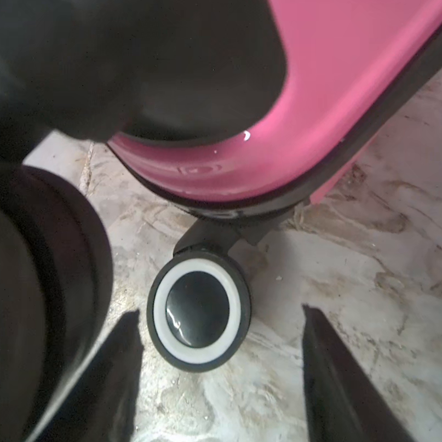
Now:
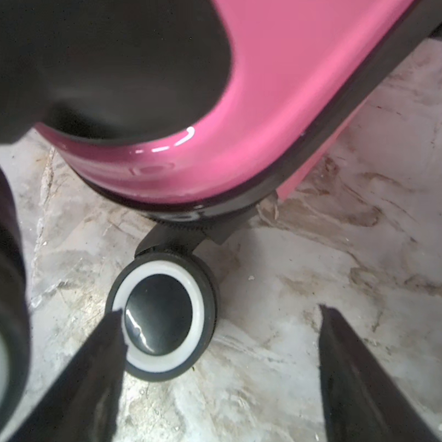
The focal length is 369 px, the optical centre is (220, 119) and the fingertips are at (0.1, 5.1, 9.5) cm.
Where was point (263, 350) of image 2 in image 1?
[290, 347]
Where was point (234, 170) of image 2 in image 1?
[276, 172]
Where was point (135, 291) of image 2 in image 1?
[175, 286]
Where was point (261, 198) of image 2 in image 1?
[299, 201]
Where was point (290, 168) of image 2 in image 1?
[325, 172]
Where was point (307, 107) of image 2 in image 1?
[344, 117]
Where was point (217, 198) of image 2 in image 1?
[257, 198]
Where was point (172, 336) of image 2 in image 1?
[210, 329]
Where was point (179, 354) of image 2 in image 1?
[217, 347]
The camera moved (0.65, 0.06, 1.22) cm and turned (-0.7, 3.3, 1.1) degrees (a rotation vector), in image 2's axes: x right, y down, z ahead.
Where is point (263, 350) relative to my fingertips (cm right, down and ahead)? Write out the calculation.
In image 1: (290, 347)
Lens distortion: small
Corrected for the turn = (290, 347) rotated by (0.7, -3.3, -1.1) degrees = (272, 338)
Parallax in y = 338 - 350 = -12 px
Pixels from centre = 338 - 119 = 219 px
Depth = (focal length × move down - pixels from centre × move ahead) / parallax = (369 × 0.06 - 219 × 1.22) / (-12) = (22.14 - 267.18) / (-12) = -245.04 / (-12) = 20.4 cm
Right of the camera ≈ 2.4 cm
Down from the camera ≈ 11.9 cm
From the fingertips = (right, down, depth) - fingertips = (2.4, 11.9, 20.4) - (0.1, 5.1, 9.5) = (2.3, 6.8, 10.9) cm
Would closing now pinch that exact spot? no
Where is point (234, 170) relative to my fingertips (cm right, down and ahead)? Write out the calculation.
In image 1: (276, 172)
Lens distortion: small
Corrected for the turn = (276, 172) rotated by (0.7, -3.3, -1.1) degrees = (255, 166)
Parallax in x = 255 - 234 = 21 px
Pixels from centre = 255 - 220 = 35 px
Depth = (focal length × move right - pixels from centre × move ahead) / parallax = (369 × 0.65 - 35 × 1.22) / 21 = (239.85 - 42.7) / 21 = 197.15 / 21 = 9.4 cm
Right of the camera = (x - centre x) × depth / focal length = (234 - 220) × 9.4 / 369 = 0.4 cm
Down from the camera = (y - centre y) × depth / focal length = (170 - 119) × 9.4 / 369 = 1.3 cm
From the fingertips = (right, down, depth) - fingertips = (0.4, 1.3, 9.4) - (0.1, 5.1, 9.5) = (0.3, -3.8, -0.1) cm
Would closing now pinch that exact spot? no
